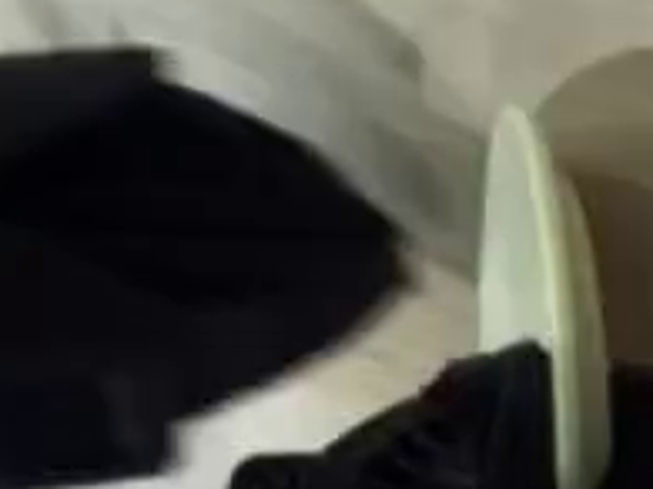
Say the depth of the point at (430, 303). I need it in metres. Number only.

0.294

Is the point at (363, 393) or is the point at (634, 11) the farther one from the camera?

point at (363, 393)

Tell me the distance between the camera and the point at (95, 437). I need it in metres. Number only.

0.224

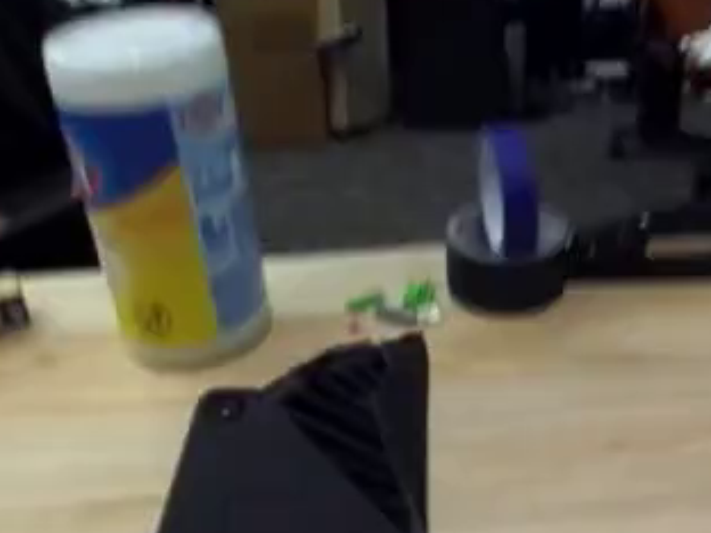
Say the depth of the point at (461, 176). I need it in metres. Number only.

2.931

Is the point at (527, 509) or is the point at (607, 76) the farther one from the camera?

point at (607, 76)

Tell me the distance between the camera and the point at (627, 23). I need it in metres. Number only.

3.459

